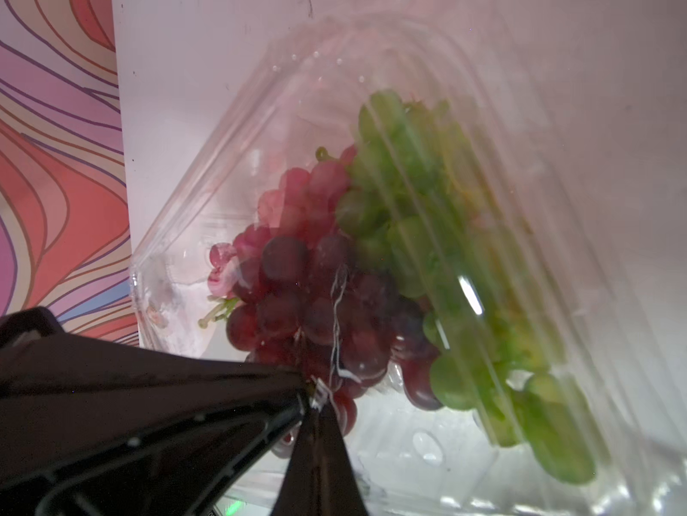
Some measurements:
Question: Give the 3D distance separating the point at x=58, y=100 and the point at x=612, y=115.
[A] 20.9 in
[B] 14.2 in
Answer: A

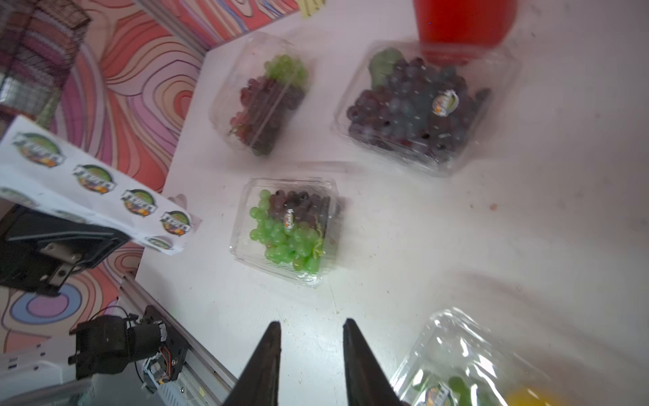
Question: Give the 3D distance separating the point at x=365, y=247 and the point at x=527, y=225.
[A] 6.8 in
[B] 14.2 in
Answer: A

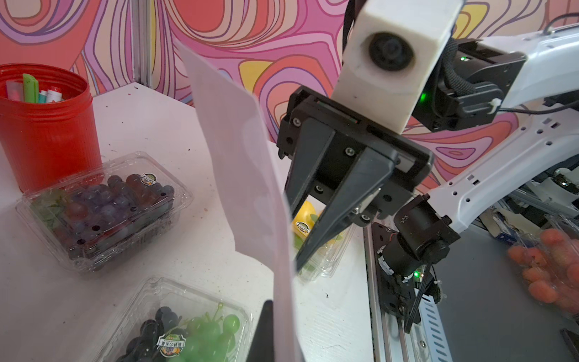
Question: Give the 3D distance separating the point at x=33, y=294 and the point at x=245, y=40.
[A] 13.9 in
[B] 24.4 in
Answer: B

